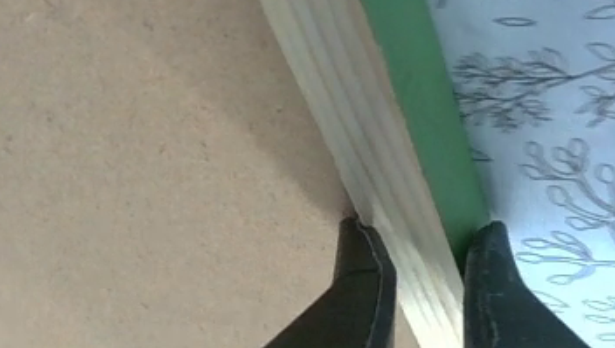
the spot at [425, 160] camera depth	12.9 centimetres
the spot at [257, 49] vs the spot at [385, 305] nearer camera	The spot at [385, 305]
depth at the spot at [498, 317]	9.0 centimetres
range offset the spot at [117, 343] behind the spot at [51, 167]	5.6 centimetres
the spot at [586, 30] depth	11.0 centimetres
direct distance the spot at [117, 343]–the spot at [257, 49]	13.7 centimetres
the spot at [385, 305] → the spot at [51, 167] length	11.2 centimetres
